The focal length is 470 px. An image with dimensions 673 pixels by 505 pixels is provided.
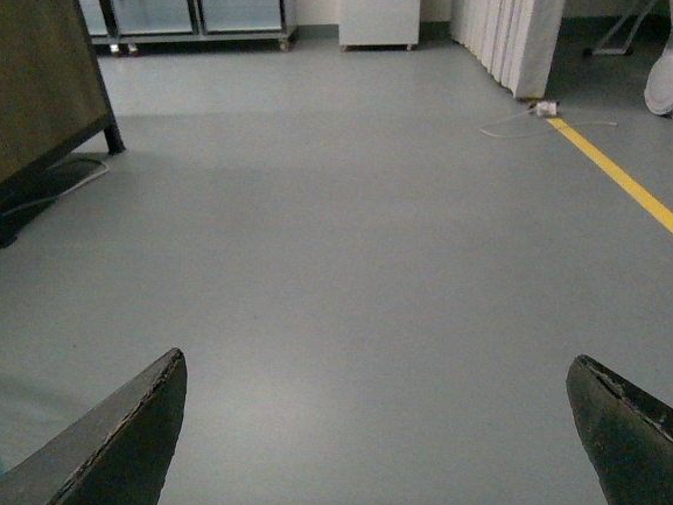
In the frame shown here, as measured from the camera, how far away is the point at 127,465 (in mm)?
75

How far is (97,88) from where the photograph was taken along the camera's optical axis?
4.985 ft

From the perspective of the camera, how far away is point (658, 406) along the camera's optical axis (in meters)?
0.079

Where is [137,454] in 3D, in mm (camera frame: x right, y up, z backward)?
(-34, -34, -78)

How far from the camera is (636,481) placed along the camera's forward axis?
0.079 metres

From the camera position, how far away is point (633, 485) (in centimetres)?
7.9

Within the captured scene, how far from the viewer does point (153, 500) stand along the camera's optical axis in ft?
0.278

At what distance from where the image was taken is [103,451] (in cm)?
6.9

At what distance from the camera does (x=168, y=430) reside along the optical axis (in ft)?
0.290

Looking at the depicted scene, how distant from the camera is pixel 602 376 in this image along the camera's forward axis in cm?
8.8

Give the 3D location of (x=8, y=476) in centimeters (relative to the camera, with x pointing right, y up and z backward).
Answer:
(-4.5, -3.1, -6.2)

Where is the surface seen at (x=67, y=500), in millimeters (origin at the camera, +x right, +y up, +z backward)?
(-37, -34, -62)
